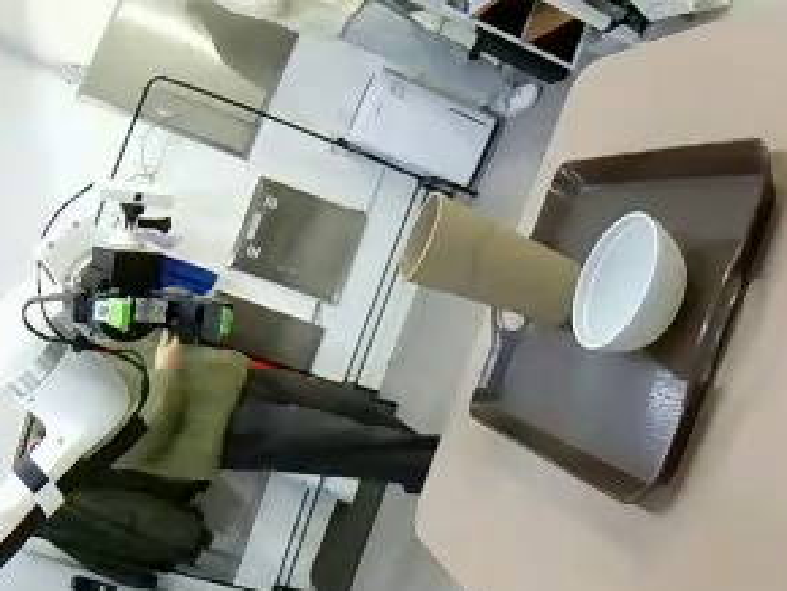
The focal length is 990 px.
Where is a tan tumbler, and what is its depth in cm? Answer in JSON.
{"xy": [457, 250], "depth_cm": 85.6}
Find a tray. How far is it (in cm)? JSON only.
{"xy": [609, 418], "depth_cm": 80.3}
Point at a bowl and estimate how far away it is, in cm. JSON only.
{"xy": [628, 302], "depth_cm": 75.4}
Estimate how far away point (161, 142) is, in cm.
443.5
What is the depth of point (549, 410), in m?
0.910
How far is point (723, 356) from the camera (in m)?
0.689
